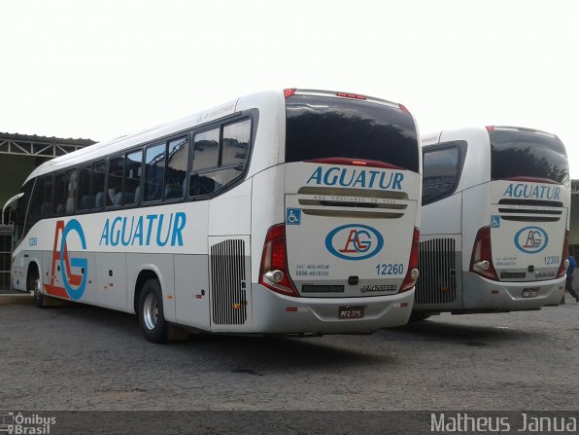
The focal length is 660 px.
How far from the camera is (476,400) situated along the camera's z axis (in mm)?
6369

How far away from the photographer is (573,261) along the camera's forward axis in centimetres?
1834

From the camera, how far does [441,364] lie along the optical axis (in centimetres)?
847

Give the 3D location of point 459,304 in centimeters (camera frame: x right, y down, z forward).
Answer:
(277, 141, 1082)

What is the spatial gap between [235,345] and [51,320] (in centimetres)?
516

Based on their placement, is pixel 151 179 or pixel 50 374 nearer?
pixel 50 374

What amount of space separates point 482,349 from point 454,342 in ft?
2.79

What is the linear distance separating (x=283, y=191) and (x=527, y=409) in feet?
11.4

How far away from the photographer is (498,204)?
10669mm

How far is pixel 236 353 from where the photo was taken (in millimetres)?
9156

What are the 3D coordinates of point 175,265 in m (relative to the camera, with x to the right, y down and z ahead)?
(-1.60, 0.67, 9.30)

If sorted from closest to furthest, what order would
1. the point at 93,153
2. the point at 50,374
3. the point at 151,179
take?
1. the point at 50,374
2. the point at 151,179
3. the point at 93,153

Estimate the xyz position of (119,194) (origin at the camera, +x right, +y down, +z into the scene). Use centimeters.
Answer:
(-285, -39, 1117)

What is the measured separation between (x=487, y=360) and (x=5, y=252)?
93.7 feet

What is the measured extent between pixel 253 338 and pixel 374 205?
3.46m

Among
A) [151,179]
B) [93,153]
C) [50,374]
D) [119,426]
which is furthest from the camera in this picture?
[93,153]

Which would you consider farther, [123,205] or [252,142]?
[123,205]

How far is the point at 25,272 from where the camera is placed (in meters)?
16.0

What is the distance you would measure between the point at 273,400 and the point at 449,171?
6.16 metres

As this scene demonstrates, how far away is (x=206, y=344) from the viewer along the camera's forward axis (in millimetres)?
9865

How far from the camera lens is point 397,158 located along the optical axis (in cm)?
856

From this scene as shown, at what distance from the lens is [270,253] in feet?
25.2

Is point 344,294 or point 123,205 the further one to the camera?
point 123,205
